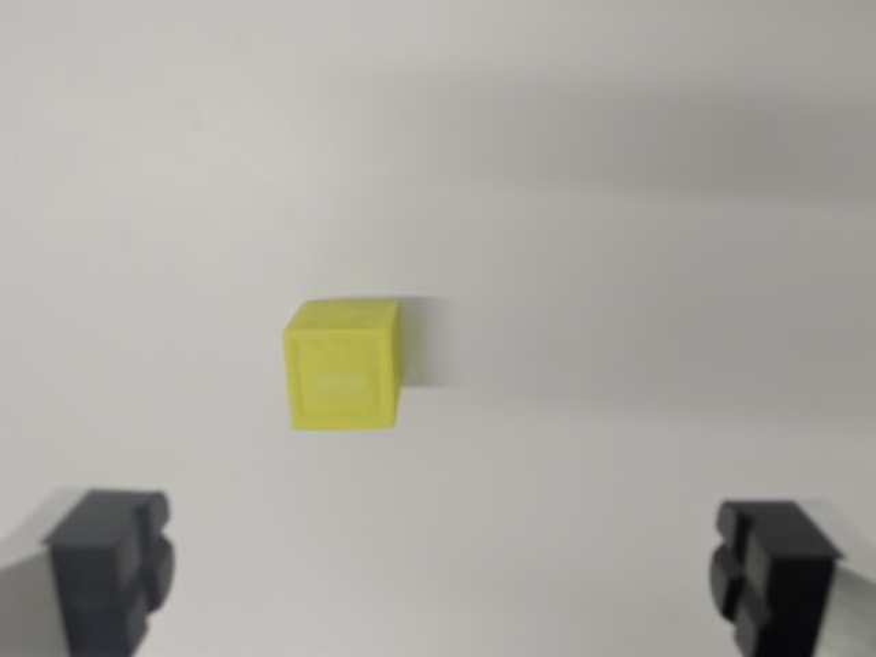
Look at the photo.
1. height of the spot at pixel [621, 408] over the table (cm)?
0.0
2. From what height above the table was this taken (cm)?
38.3
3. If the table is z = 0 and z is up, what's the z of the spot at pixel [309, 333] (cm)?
5.3
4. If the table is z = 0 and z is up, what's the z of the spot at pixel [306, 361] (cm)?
5.4
